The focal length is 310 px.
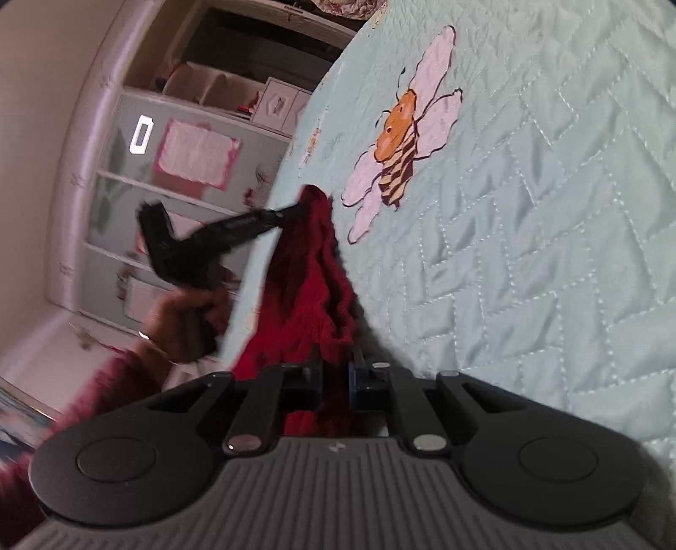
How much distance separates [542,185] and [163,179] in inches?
105.68

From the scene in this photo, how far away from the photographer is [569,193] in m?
0.08

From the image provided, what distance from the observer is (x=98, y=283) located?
2323 millimetres

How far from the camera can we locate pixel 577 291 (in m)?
0.07

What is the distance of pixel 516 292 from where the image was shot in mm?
92

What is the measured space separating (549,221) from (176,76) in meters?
2.97

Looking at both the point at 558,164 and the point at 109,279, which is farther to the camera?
the point at 109,279

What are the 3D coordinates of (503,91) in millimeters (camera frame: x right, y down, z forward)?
(75, -85, 111)

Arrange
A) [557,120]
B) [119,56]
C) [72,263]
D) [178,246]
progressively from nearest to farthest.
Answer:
[557,120] < [178,246] < [119,56] < [72,263]

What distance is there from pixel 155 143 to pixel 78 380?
1998 mm

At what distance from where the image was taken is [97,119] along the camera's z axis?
1.80 meters

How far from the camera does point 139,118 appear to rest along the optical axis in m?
1.93

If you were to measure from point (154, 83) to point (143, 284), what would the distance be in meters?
1.81

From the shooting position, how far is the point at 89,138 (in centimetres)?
183.9

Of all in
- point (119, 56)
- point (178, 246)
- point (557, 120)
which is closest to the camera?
point (557, 120)

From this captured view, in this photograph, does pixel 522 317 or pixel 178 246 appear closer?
pixel 522 317

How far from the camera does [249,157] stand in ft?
7.44

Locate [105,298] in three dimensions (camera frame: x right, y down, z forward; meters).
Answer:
(-2.238, 0.193, 2.385)

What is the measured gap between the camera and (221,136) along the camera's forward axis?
215.6 centimetres

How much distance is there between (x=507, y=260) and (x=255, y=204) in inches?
98.80

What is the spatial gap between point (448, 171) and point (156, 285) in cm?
288.0

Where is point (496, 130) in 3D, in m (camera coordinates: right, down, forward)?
(0.069, -0.064, 0.115)

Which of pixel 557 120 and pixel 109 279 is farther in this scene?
pixel 109 279
